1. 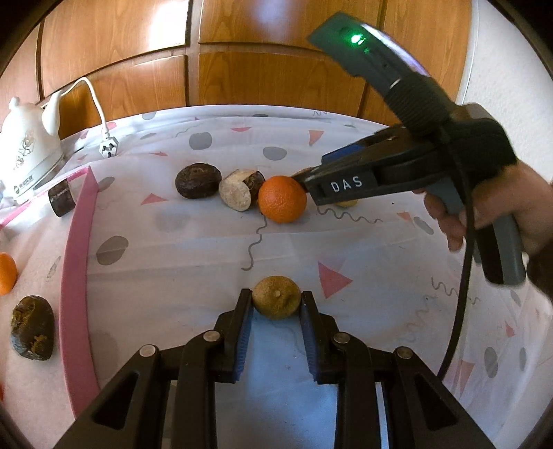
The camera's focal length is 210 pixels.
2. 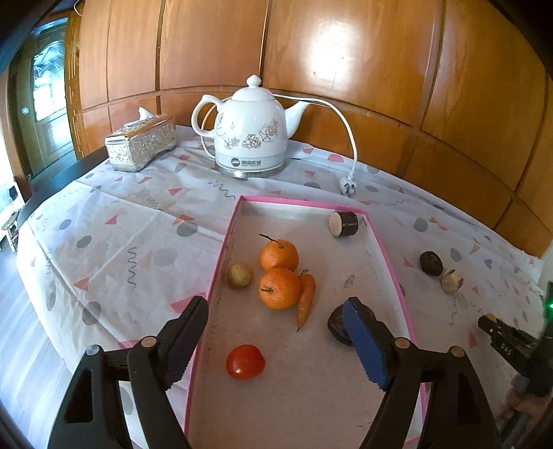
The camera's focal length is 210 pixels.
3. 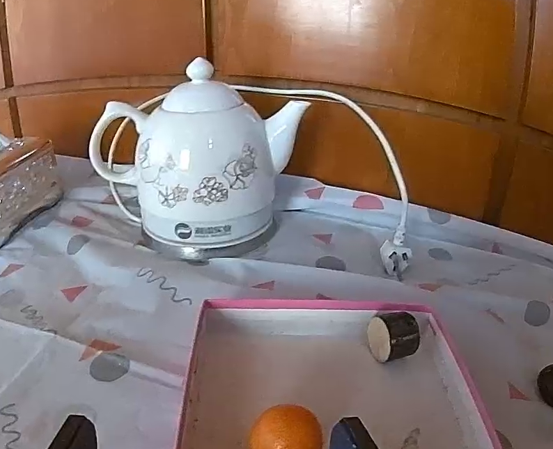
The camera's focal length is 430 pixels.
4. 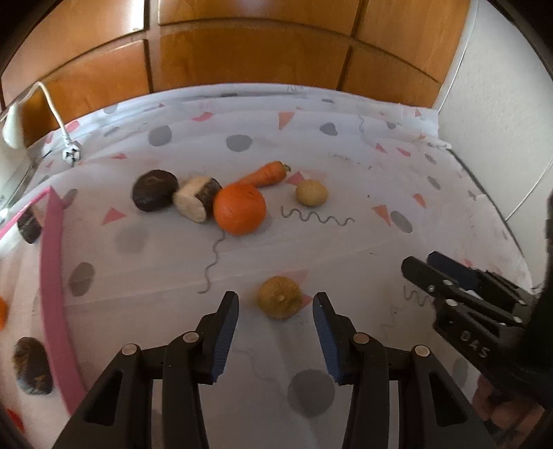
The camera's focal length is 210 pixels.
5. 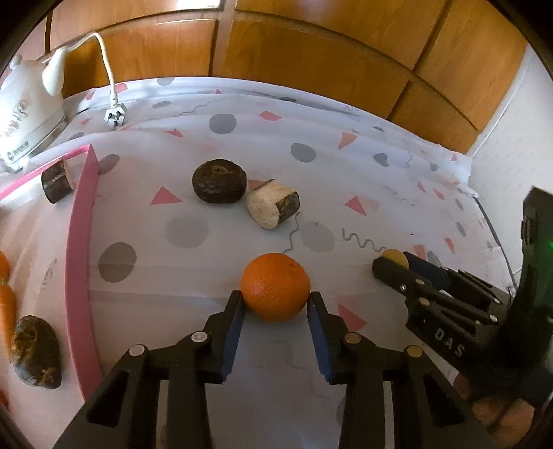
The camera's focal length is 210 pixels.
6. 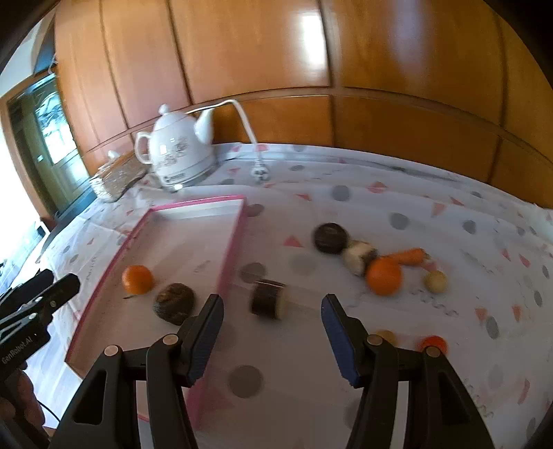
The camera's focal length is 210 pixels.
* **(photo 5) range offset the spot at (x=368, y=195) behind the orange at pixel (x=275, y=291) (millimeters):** 122
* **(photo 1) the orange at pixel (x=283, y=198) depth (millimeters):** 153
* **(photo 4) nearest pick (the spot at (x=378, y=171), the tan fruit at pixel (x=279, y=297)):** tan fruit at pixel (x=279, y=297)
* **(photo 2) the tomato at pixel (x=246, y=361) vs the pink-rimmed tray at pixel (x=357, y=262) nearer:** tomato
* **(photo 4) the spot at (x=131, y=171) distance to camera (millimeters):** 180
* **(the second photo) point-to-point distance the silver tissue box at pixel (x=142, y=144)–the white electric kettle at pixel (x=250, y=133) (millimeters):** 266
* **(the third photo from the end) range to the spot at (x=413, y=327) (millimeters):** 132
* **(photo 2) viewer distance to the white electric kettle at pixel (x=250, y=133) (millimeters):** 330
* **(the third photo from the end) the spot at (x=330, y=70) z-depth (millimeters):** 324
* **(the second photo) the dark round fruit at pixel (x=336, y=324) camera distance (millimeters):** 170
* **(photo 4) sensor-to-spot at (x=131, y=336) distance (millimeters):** 103
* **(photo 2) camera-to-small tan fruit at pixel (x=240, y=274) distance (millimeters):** 199
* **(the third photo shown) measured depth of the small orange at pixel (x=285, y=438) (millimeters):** 196
